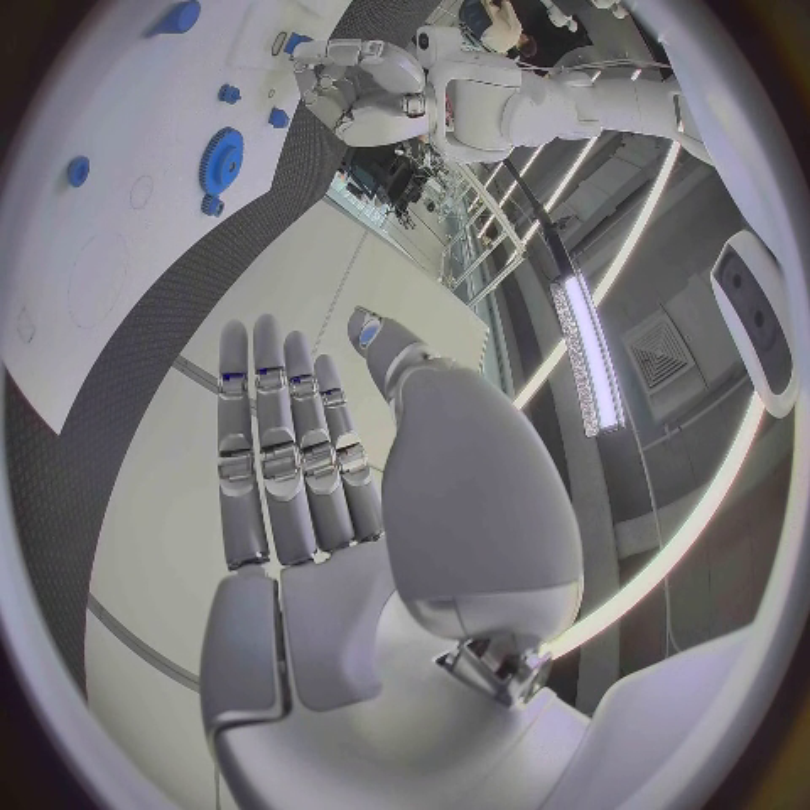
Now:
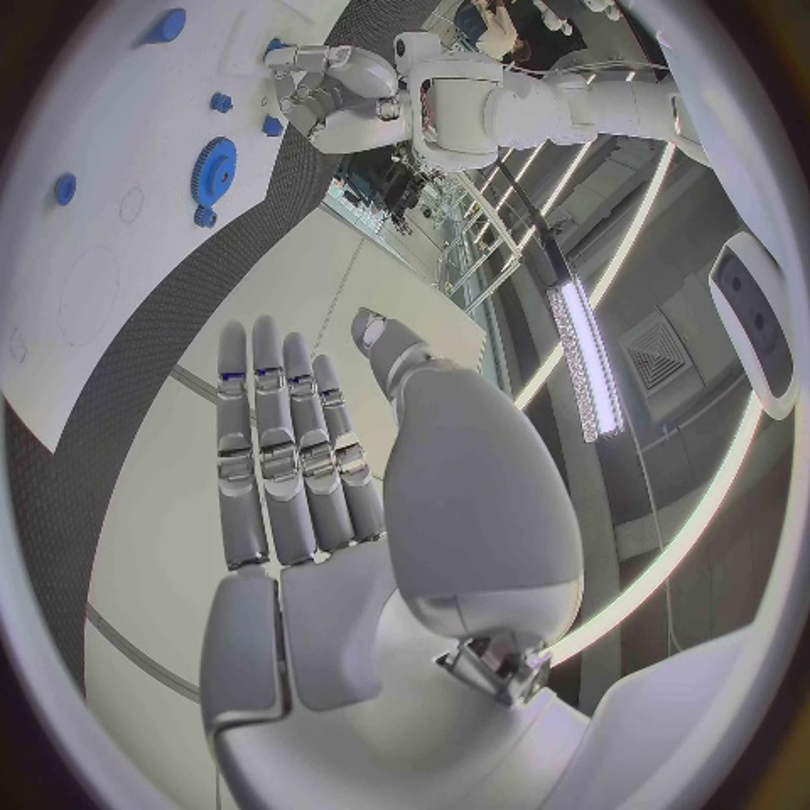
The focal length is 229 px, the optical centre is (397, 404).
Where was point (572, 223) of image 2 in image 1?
[577, 220]
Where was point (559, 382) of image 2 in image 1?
[561, 378]
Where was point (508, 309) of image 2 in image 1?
[511, 304]
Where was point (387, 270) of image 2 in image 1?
[390, 263]
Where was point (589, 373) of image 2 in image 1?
[591, 368]
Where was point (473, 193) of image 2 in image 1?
[477, 187]
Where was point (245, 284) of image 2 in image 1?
[248, 276]
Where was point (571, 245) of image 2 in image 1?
[575, 241]
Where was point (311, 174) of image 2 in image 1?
[316, 166]
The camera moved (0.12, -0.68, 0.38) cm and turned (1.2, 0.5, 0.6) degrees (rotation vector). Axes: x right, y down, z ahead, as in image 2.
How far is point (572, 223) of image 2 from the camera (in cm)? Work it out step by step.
Match in image 1: (577, 220)
Lens distortion: too large to triangulate
Estimated depth ≈ 234.3 cm
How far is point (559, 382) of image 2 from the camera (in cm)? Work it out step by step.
Match in image 1: (561, 378)
Lens distortion: too large to triangulate
Estimated depth ≈ 203.7 cm
